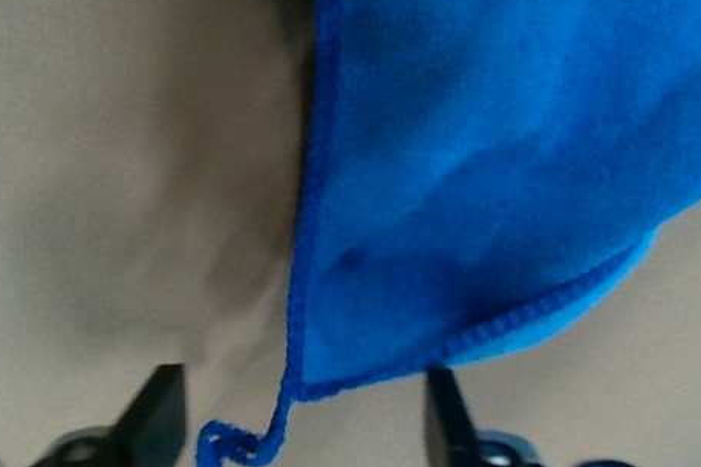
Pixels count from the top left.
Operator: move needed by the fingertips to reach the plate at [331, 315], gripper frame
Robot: No plate in view, so I can't say.
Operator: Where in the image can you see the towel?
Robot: [528, 100]
